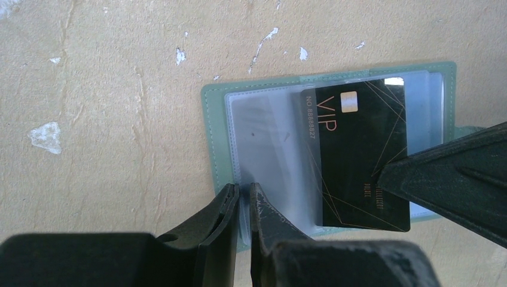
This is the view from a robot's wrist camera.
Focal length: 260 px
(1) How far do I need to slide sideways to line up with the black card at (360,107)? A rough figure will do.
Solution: Close to 7 centimeters to the right.
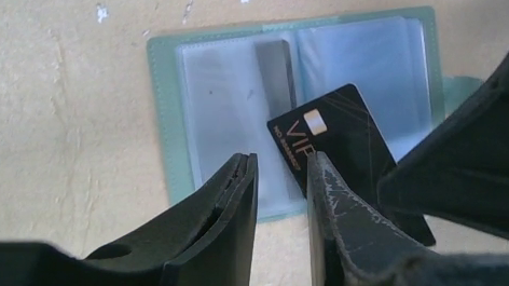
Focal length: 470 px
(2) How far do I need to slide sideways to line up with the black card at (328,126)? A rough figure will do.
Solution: Close to 2 centimeters to the right.
